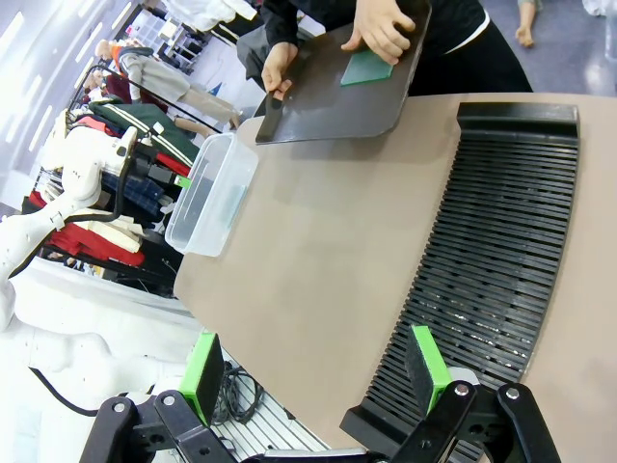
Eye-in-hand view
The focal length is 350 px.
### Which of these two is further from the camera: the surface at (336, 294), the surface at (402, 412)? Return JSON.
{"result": "surface at (336, 294)"}

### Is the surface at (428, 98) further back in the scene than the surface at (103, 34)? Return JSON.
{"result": false}

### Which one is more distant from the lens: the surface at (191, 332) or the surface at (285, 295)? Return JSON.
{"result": "surface at (191, 332)"}

